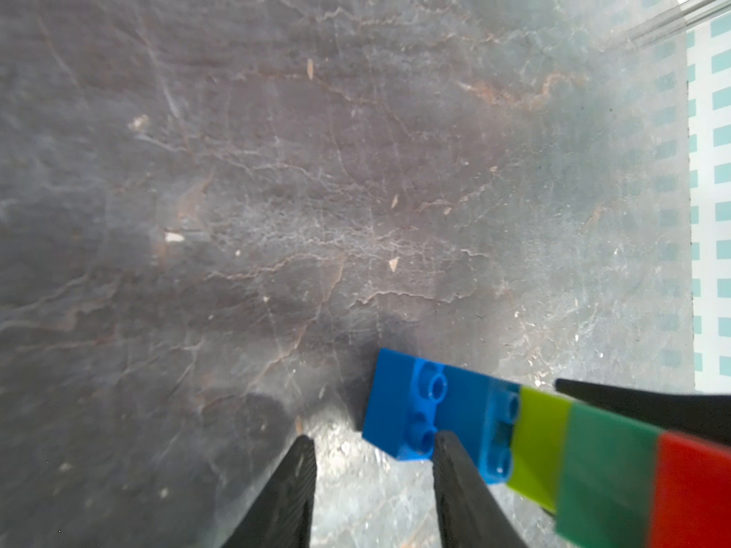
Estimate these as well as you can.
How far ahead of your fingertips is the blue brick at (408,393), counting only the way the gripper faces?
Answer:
17mm
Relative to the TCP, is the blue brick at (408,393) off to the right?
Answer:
yes
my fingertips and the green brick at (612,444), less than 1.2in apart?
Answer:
no
